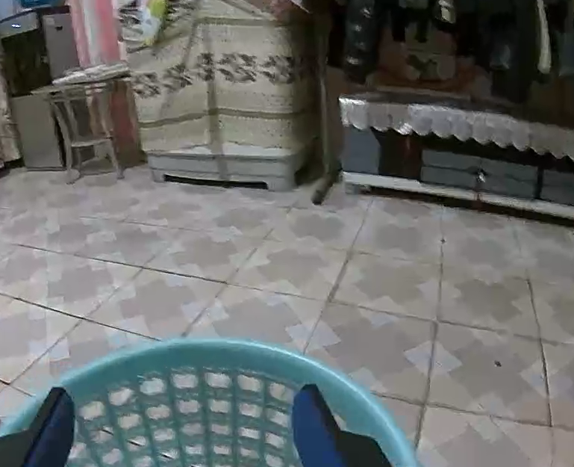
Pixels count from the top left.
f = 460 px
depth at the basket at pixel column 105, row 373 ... 27.9 cm
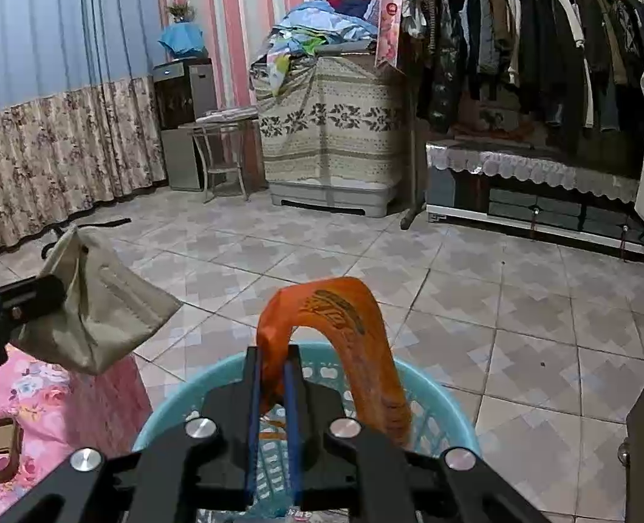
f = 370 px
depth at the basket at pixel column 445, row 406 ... 26.4 cm
